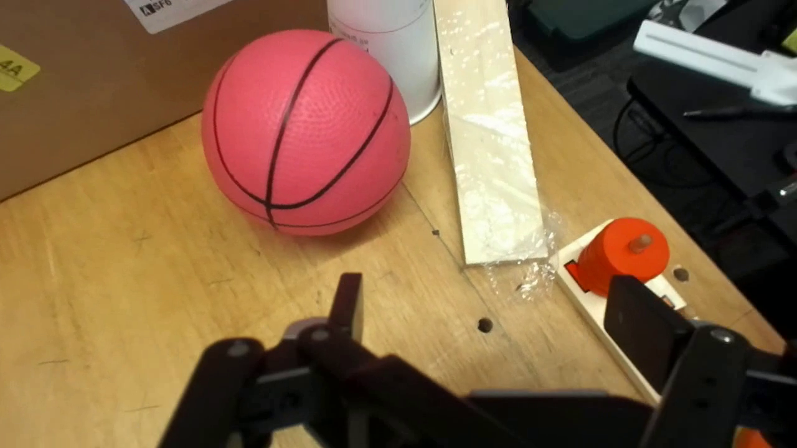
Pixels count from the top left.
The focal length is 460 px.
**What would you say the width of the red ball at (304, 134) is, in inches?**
approx. 4.4 inches

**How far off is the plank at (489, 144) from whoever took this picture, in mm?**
approx. 313 millimetres

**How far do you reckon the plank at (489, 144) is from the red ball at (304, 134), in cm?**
approx. 14.2 centimetres

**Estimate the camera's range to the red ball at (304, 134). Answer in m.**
approx. 0.219 metres

